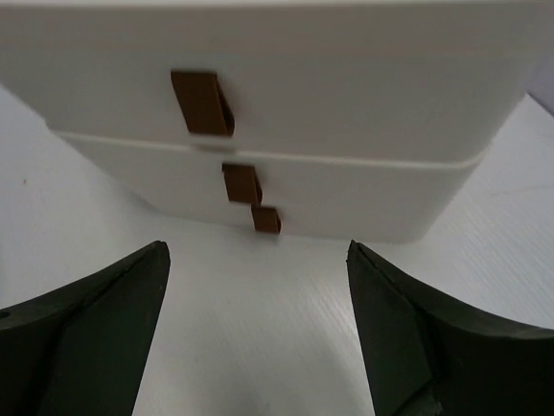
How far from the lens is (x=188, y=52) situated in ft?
0.479

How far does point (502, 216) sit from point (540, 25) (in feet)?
0.821

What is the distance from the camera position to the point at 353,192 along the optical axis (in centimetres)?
23.4

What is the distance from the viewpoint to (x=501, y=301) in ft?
0.983

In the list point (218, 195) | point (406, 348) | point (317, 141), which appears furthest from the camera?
point (218, 195)

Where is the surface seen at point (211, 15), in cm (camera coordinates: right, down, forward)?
(-2.3, -6.7, 12.9)

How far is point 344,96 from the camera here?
154 mm

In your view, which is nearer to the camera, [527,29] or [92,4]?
[527,29]

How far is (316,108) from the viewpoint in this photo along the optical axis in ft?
0.538

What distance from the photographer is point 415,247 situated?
1.067 ft

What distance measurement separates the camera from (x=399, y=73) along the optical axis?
5.41 inches

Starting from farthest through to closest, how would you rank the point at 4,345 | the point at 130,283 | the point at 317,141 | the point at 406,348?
the point at 317,141
the point at 130,283
the point at 406,348
the point at 4,345

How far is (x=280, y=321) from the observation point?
320 millimetres

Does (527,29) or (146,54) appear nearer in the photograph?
(527,29)

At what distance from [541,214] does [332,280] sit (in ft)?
0.615

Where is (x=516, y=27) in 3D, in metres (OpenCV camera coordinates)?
(0.073, -0.055, 0.114)

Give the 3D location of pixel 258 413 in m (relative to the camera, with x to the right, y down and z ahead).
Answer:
(-0.015, 0.164, 0.296)

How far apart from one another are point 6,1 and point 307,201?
188 millimetres

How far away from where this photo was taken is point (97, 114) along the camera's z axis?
0.204 meters

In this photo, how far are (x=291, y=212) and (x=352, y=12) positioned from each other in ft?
0.595

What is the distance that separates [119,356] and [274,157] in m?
0.133

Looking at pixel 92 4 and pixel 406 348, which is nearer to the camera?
pixel 406 348

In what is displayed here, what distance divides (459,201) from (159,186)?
0.259m
